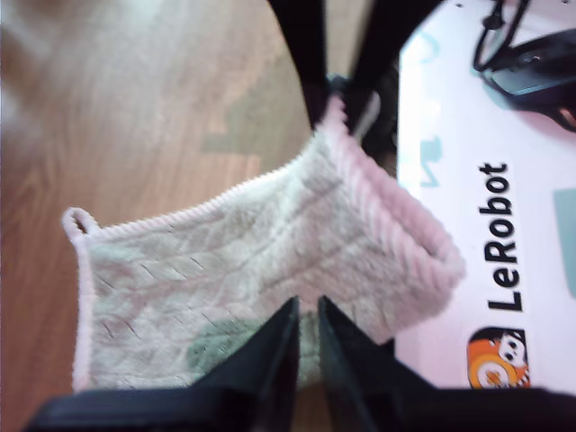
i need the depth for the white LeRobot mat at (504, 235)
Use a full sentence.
The estimated depth of the white LeRobot mat at (504, 235) from the camera is 11.3 inches.
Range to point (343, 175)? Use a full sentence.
The image puts point (343, 175) at a depth of 6.1 inches.
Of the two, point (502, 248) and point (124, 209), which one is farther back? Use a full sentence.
Ranking point (502, 248) and point (124, 209) by depth, the farther comes out as point (124, 209).
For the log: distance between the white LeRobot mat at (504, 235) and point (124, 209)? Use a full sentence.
The 3D distance between the white LeRobot mat at (504, 235) and point (124, 209) comes to 11.5 inches.
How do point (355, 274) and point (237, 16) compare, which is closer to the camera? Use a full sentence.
Between point (355, 274) and point (237, 16), the one that comes first in depth is point (355, 274).
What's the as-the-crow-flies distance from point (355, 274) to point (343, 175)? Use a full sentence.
Taking depth into account, point (355, 274) and point (343, 175) are 1.8 inches apart.
